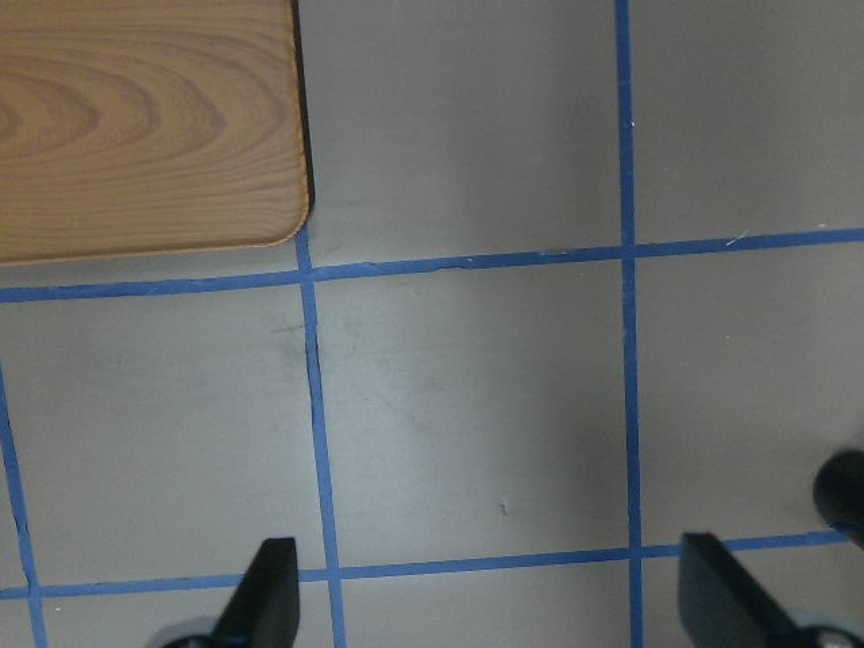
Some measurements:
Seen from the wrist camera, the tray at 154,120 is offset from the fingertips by 21 centimetres left.
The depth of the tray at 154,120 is 45 centimetres.
